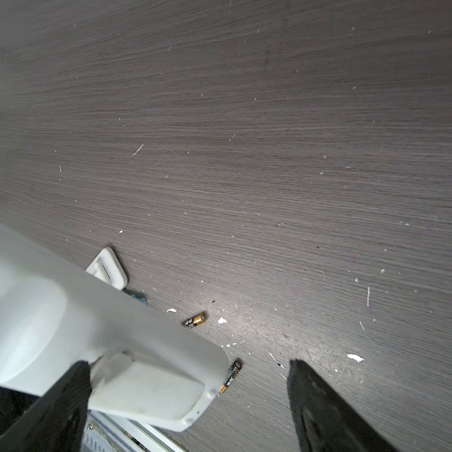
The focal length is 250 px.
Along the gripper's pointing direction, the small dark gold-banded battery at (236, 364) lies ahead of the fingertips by 13.6 cm.
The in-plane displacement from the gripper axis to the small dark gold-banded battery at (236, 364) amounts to 5.6 cm right and 18.1 cm down.
